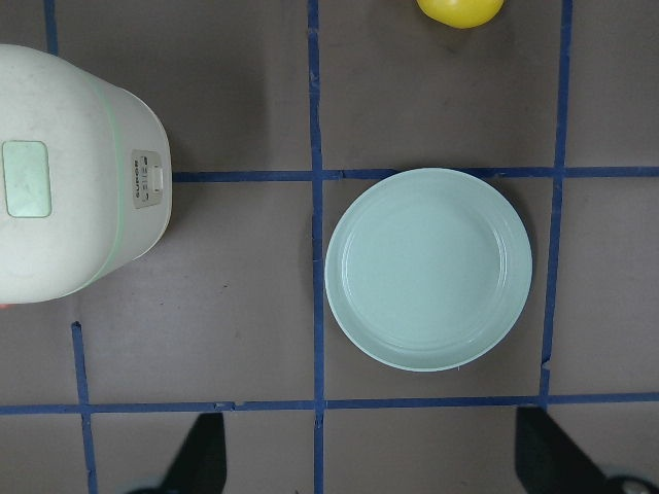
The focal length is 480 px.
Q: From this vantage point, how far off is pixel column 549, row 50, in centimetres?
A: 45.6 cm
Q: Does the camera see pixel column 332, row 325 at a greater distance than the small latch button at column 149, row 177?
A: Yes
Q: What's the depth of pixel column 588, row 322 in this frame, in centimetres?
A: 50.0 cm
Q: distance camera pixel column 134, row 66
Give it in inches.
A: 17.8 in
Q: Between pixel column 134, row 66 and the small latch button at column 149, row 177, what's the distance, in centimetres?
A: 14.6 cm
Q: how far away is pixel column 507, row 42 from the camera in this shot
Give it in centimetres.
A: 45.4 cm
